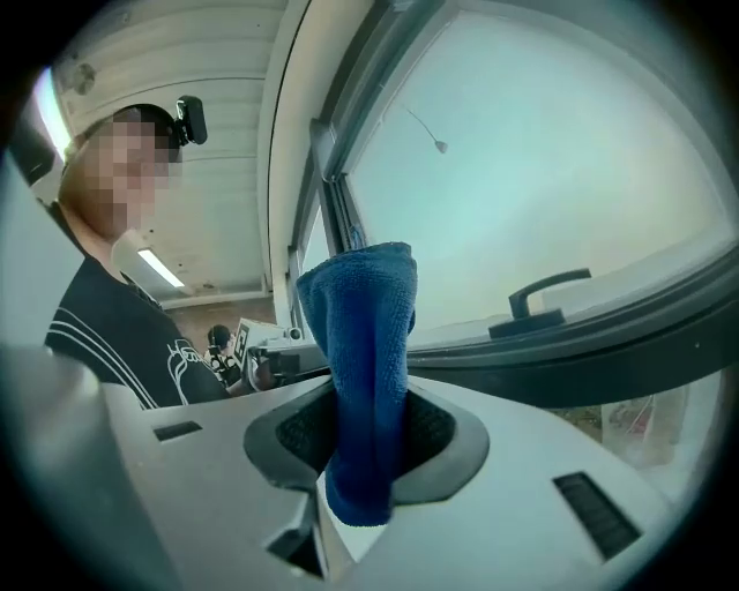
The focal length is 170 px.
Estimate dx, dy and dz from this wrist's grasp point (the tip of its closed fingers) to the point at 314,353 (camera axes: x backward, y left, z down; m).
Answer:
(-0.078, 0.055, 0.017)

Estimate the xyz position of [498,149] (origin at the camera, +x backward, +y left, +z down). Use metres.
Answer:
(-0.202, -0.214, -0.236)

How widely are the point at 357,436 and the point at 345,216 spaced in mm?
669

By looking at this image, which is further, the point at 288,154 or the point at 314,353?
the point at 288,154

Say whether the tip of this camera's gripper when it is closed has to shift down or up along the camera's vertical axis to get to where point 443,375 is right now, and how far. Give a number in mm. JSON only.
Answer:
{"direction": "down", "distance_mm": 112}

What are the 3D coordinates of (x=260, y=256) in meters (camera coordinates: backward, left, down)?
(-2.704, 1.886, -0.597)

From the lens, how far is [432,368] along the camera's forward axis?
322 millimetres

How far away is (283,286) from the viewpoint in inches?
114.58

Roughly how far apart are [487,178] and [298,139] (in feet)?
4.828

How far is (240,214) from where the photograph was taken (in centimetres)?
177.9

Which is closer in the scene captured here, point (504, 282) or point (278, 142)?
point (504, 282)

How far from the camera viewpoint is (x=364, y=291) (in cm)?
8.2

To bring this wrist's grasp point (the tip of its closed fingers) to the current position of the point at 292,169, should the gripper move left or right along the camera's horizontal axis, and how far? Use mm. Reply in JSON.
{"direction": "left", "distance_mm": 668}

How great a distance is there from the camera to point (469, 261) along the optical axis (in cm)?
29.5

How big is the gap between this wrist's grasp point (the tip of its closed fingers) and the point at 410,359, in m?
0.297

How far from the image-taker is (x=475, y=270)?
286mm

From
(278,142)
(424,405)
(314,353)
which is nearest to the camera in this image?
(424,405)

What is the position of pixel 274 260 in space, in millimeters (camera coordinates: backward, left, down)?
(-2560, 1518, -495)

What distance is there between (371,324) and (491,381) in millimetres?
272

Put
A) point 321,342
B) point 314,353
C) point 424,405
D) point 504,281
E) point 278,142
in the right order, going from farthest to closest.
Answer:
point 278,142, point 504,281, point 314,353, point 321,342, point 424,405

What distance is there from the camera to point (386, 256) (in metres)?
0.088

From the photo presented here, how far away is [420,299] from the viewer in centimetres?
41.5

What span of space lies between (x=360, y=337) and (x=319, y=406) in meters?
0.038

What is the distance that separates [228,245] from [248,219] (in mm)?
660

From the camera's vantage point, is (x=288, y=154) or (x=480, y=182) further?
(x=288, y=154)

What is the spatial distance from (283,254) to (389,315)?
9.199ft

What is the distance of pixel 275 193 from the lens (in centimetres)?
146.2
